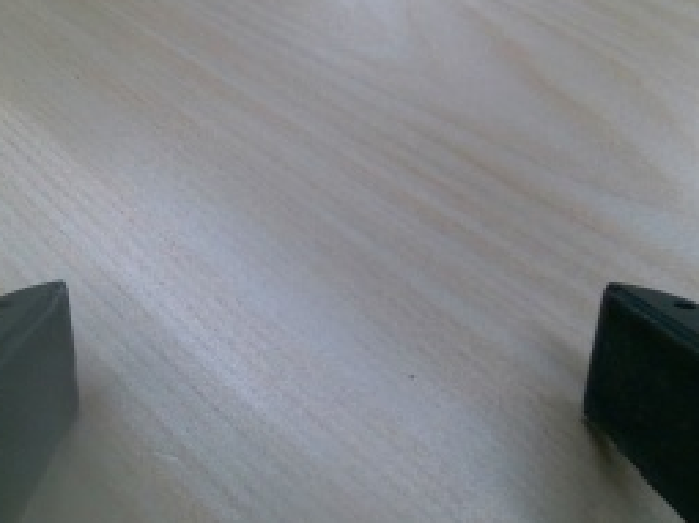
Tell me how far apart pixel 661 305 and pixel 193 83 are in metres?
0.103

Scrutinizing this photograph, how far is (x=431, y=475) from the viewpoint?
0.317 ft

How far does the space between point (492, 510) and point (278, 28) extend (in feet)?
0.374

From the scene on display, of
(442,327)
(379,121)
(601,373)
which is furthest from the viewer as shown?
(379,121)

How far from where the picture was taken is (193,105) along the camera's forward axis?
0.130 m

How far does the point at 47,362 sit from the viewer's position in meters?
0.077

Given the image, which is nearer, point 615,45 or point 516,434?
point 516,434

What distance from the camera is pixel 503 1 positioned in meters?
0.155

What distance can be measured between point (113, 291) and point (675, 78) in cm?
13.3

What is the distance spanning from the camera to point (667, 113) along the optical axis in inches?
5.55

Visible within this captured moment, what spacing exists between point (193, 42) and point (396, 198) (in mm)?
63

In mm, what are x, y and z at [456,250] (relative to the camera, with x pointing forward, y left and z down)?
(119, -20, -2)

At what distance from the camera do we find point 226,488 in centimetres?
9.2

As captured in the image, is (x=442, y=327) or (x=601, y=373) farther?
(x=442, y=327)

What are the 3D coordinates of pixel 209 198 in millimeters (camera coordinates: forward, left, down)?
(119, 28, -13)

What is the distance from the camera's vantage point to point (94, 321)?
10.3cm

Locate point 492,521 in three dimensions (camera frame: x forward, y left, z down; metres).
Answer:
(0.095, -0.022, 0.040)

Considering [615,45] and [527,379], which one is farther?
[615,45]

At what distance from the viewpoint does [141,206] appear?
0.381 feet

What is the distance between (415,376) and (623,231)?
0.053 meters

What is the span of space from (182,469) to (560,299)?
0.244 ft

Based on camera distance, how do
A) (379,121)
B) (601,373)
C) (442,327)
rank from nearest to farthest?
(601,373), (442,327), (379,121)

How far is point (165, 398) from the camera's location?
0.323 feet
